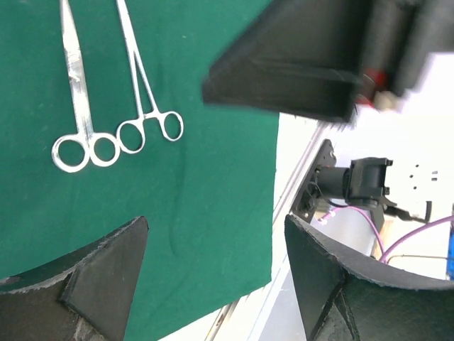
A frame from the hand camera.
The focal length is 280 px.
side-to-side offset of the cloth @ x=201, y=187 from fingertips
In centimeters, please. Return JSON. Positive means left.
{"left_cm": 2.7}
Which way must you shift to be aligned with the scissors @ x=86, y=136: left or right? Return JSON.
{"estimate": "left"}
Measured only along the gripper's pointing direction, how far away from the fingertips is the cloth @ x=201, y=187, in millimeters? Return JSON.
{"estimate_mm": 124}
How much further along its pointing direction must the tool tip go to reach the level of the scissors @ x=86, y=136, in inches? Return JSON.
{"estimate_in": 3.7}
